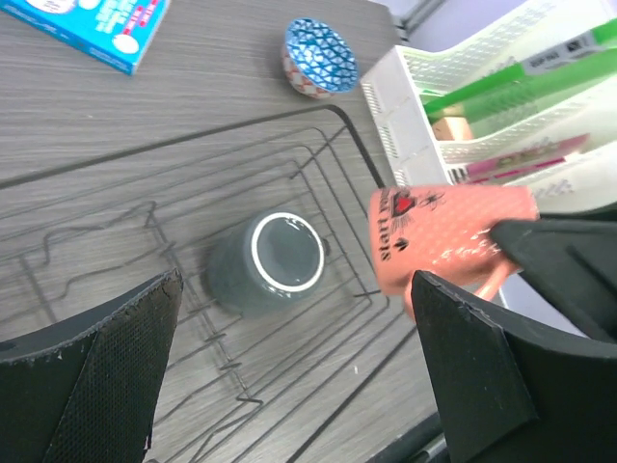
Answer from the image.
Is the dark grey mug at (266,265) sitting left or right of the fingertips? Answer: Left.
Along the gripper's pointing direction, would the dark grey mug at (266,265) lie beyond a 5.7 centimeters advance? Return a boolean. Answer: True
